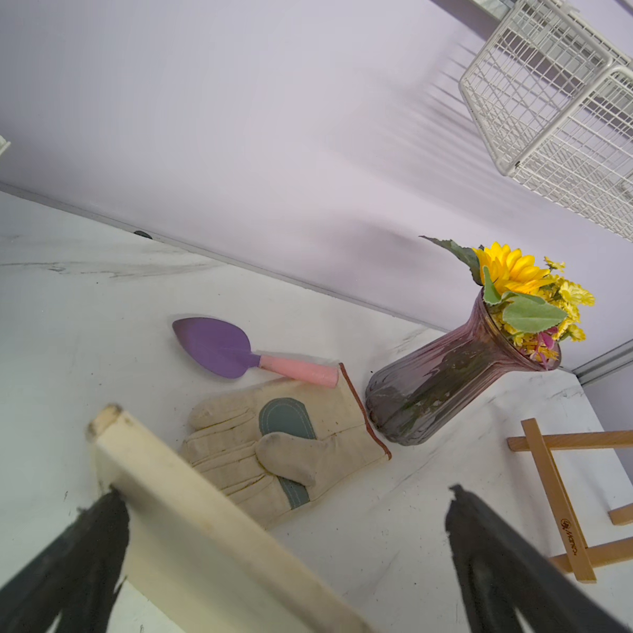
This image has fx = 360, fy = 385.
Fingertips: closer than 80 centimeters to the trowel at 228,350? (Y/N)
Y.
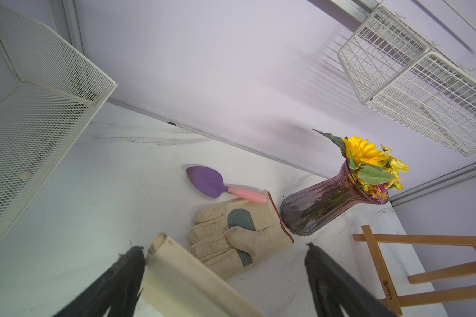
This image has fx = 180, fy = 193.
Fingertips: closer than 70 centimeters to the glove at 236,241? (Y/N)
Y.
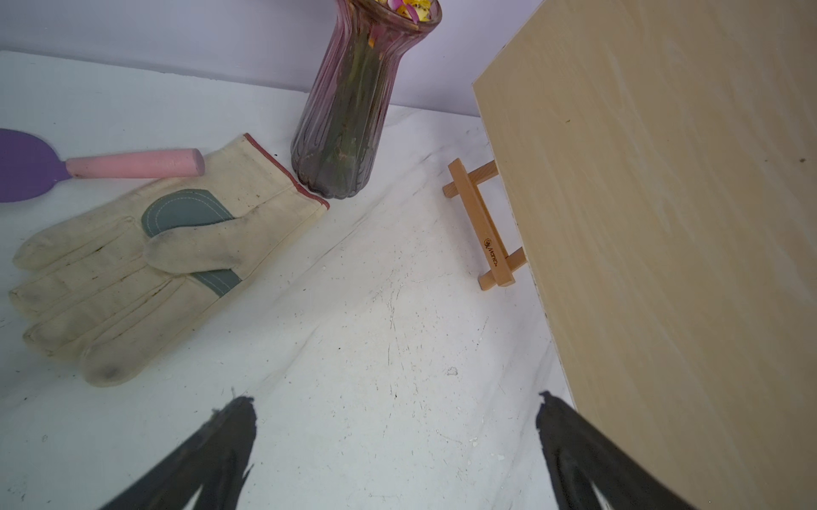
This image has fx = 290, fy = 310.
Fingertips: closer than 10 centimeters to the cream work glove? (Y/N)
N.
